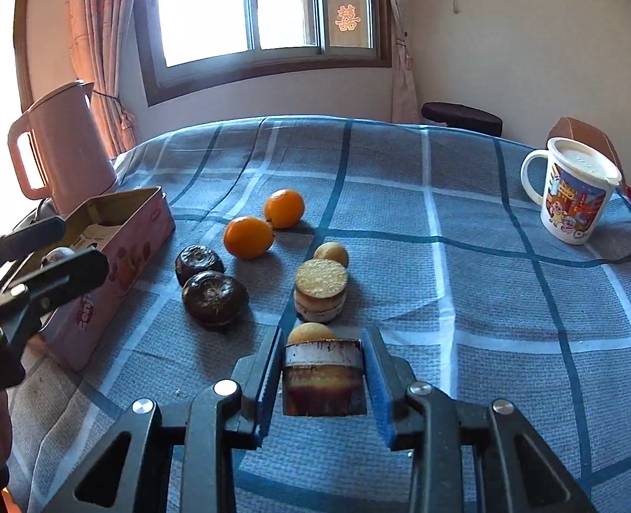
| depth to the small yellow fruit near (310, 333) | 15.2 centimeters |
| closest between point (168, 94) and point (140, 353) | point (140, 353) |
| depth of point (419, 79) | 198.0 centimeters |
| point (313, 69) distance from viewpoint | 142.5 centimeters |
